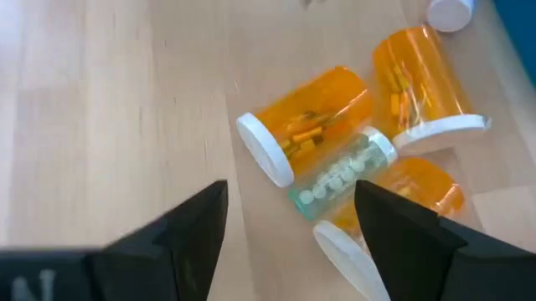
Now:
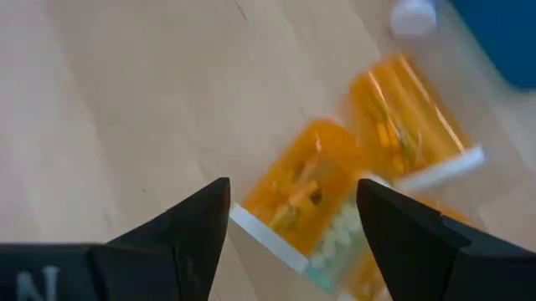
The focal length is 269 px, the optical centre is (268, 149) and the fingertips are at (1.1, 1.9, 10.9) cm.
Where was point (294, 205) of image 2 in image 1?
[296, 141]
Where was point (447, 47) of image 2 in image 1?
[479, 44]
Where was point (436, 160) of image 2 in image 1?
[435, 119]
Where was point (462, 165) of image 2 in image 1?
[459, 127]
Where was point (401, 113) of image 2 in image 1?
[412, 75]
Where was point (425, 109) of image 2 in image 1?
[433, 77]
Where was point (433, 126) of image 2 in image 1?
[439, 92]
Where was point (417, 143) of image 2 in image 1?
[420, 101]
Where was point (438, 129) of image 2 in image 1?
[443, 94]
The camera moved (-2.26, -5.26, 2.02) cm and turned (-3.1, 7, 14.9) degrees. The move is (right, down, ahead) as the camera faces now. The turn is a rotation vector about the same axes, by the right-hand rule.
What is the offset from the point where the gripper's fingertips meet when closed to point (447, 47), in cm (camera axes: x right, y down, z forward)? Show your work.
Match in image 1: (479, 44)
Lens distortion: small
Without the rotation = (479, 44) rotated by (3.1, -7, -14.9) degrees = (402, -9)
Shift in y = -9 − 47 = -56 px
Pixels from centre = -9 − 149 = -158 px
Depth = (focal length × move down − pixels from centre × move ahead) ÷ shift = (269 × (-5.26) − (-158) × 2.02) ÷ (-56) = (-1414.94 − (-319.16)) ÷ (-56) = -1095.78 ÷ (-56) = 19.6 cm
Right of the camera ≈ 13.3 cm
Down from the camera ≈ -7.6 cm
From the fingertips = (right, down, depth) − fingertips = (13.3, -7.6, 19.6) − (1.1, 1.9, 10.9) = (12.2, -9.5, 8.7) cm
Between the fingers? no
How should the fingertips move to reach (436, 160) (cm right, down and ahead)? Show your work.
Match in image 1: (435, 119)
Lens distortion: small
Without the rotation = (435, 119) rotated by (3.1, -7, -14.9) degrees = (380, 71)
Shift in y = 71 − 160 = -89 px
Pixels from centre = 71 − 149 = -78 px
Depth = (focal length × move down − pixels from centre × move ahead) ÷ shift = (269 × (-5.26) − (-78) × 2.02) ÷ (-89) = (-1414.94 − (-157.56)) ÷ (-89) = -1257.38 ÷ (-89) = 14.1 cm
Right of the camera ≈ 9.0 cm
Down from the camera ≈ 0.6 cm
From the fingertips = (right, down, depth) − fingertips = (9.0, 0.6, 14.1) − (1.1, 1.9, 10.9) = (7.9, -1.3, 3.2) cm
Between the fingers? no
